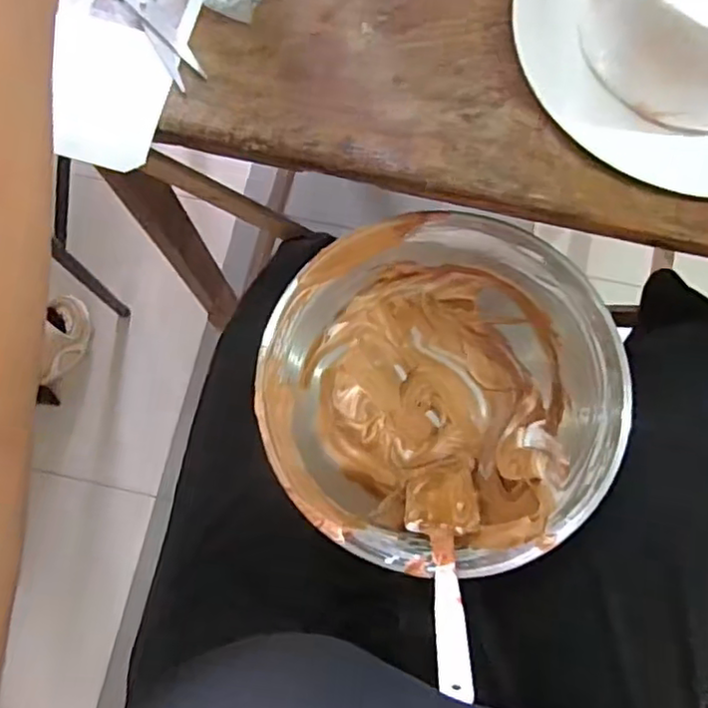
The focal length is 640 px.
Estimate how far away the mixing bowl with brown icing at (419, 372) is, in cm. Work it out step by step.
Edge pixels: (253, 393), (632, 393)
Actual size ≈ 28.0 cm
Size in pixels = 632 − 253 = 379 px
Distance = focal length × actual size ÷ size in pixels = 640 × 28.0 ÷ 379 = 47.3 cm
